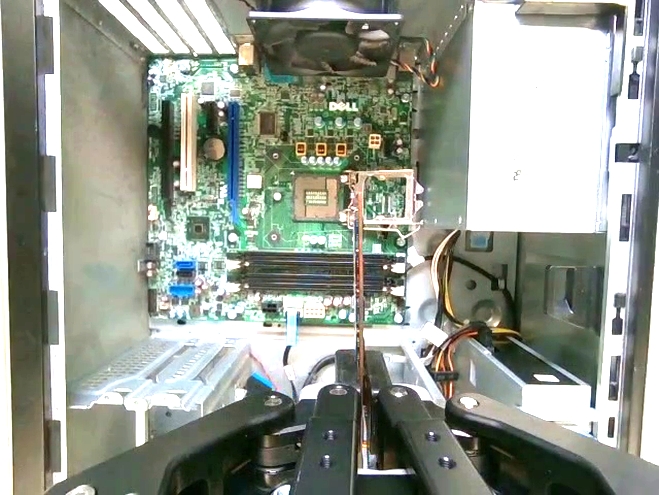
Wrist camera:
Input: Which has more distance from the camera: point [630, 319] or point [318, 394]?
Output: Of the pair point [318, 394] and point [630, 319], the one farther out is point [630, 319].
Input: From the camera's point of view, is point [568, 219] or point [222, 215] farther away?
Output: Out of point [222, 215] and point [568, 219], the one further from the camera is point [222, 215].
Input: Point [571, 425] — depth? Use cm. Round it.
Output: The distance from the camera to point [571, 425] is 24 centimeters.
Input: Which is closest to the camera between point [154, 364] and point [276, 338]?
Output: Measured from the camera, the closer of point [154, 364] and point [276, 338] is point [154, 364].
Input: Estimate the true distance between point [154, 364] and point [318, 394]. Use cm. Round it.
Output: Point [154, 364] and point [318, 394] are 25 centimeters apart.
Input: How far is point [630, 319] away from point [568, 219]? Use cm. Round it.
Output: As the crow flies, point [630, 319] to point [568, 219] is 7 centimeters.
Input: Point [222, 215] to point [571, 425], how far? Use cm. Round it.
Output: A straight line from point [222, 215] to point [571, 425] would be 32 centimeters long.
